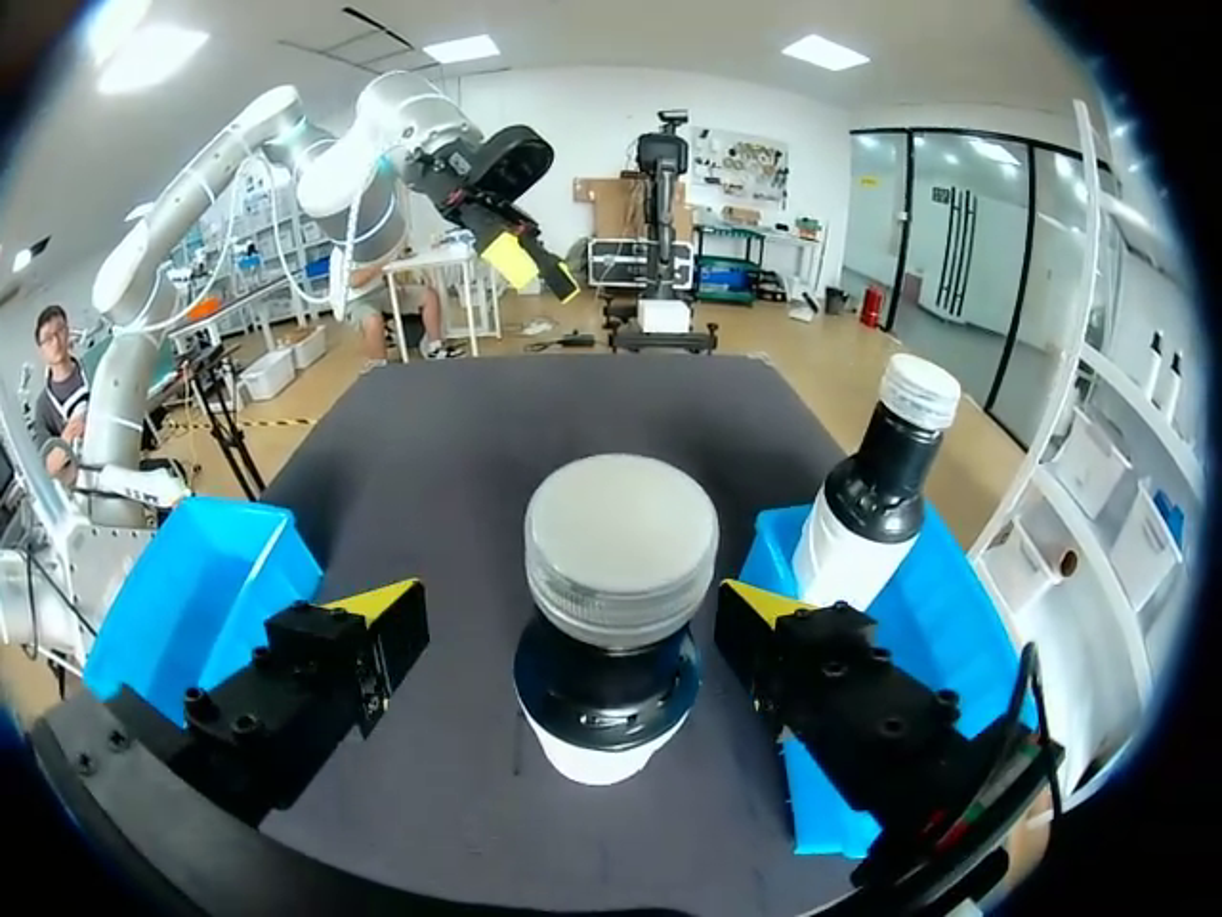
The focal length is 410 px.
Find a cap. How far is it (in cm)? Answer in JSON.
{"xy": [621, 530], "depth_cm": 7.6}
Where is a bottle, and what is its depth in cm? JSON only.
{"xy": [867, 516], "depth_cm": 15.6}
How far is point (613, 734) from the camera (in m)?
0.095
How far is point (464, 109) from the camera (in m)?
2.901
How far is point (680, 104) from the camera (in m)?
2.865
